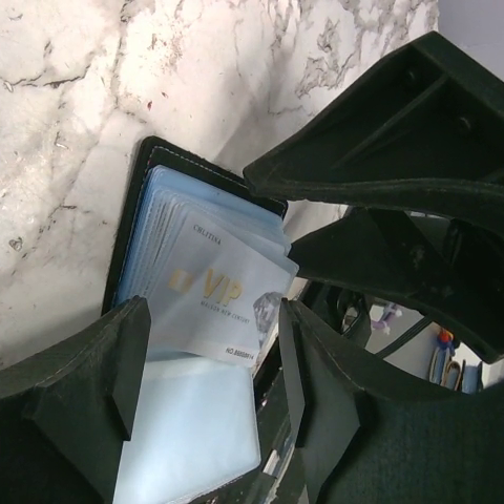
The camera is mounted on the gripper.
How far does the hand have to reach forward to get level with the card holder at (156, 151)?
0.049 meters

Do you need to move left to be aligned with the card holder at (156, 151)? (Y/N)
Y

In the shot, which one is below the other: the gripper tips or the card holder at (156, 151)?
the gripper tips

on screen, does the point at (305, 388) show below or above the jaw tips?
below

